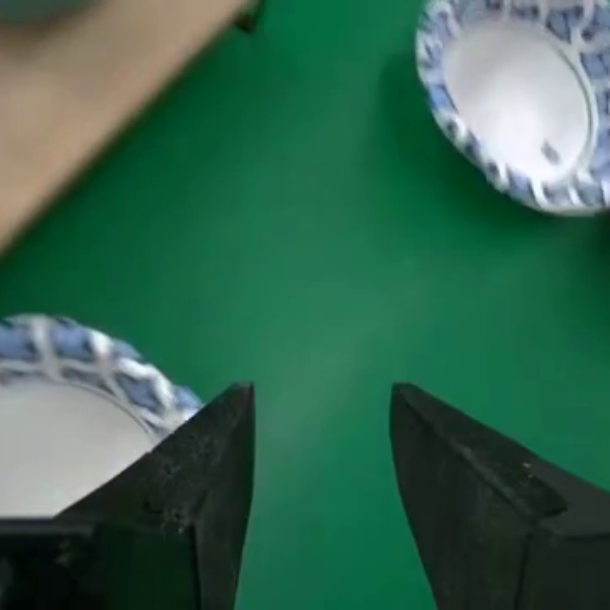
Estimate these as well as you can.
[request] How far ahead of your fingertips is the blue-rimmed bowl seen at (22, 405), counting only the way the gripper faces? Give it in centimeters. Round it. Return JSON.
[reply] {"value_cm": 14}
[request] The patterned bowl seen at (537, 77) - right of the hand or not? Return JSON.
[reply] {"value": true}
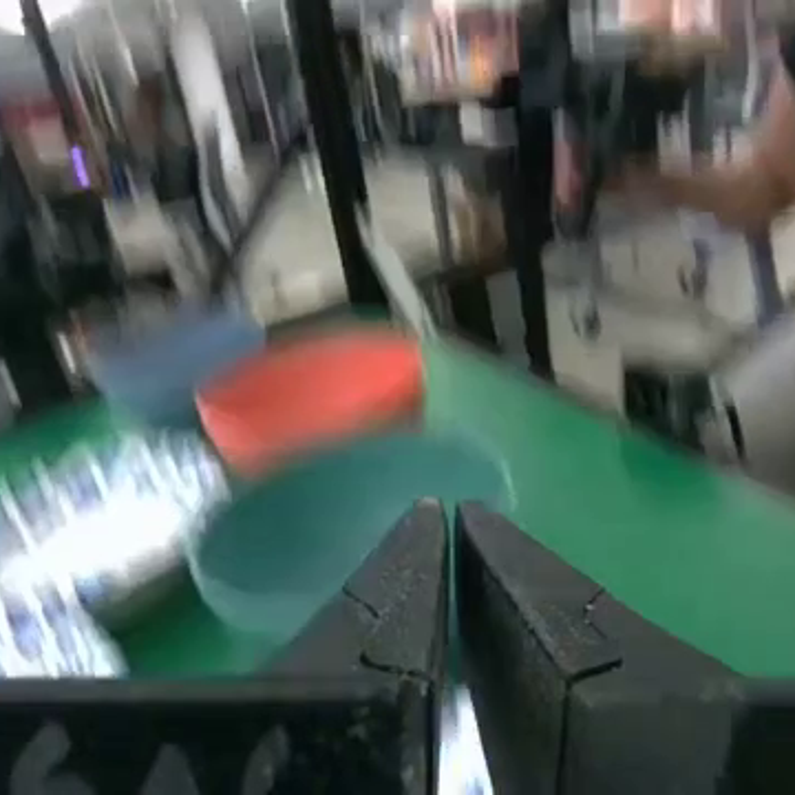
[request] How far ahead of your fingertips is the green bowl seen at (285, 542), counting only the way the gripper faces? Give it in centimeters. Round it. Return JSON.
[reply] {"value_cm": 23}
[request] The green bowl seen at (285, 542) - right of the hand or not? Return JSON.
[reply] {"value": false}
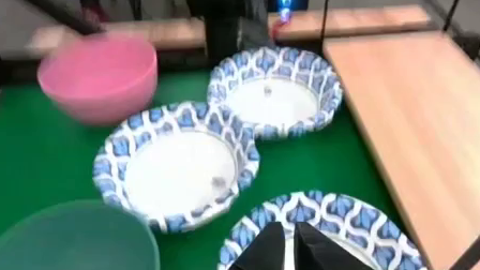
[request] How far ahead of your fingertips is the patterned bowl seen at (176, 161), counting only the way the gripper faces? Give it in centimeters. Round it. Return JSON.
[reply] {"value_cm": 31}
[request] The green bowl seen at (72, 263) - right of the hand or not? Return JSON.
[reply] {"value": false}
